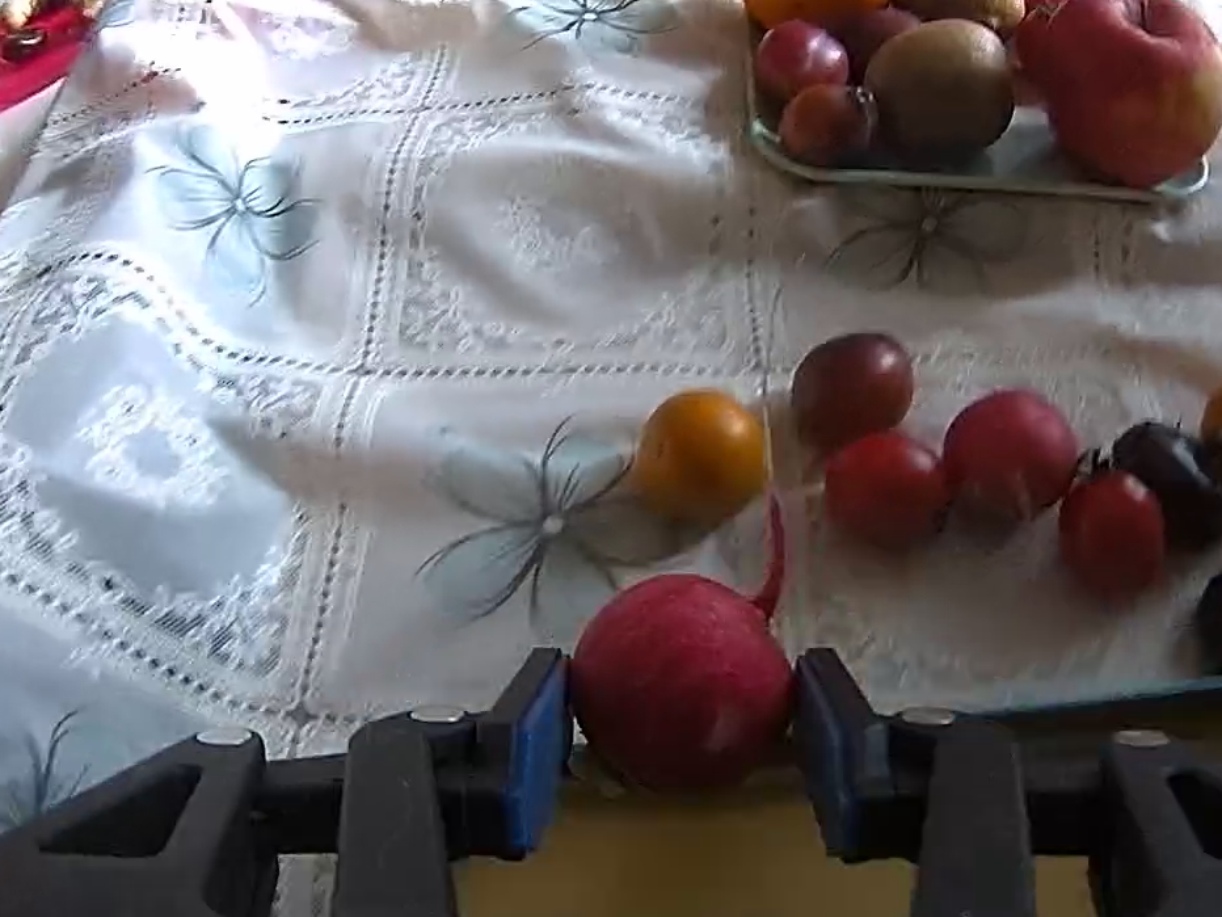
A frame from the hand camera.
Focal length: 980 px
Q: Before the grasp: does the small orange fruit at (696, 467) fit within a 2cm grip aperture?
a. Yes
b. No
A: b
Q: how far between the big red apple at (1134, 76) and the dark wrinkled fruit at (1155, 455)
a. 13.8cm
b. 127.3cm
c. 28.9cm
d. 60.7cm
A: a
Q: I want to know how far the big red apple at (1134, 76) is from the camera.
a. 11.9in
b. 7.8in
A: a
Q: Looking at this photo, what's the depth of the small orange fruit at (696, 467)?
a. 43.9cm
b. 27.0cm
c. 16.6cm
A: b
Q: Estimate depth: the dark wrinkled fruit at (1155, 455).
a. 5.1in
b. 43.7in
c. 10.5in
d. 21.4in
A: c
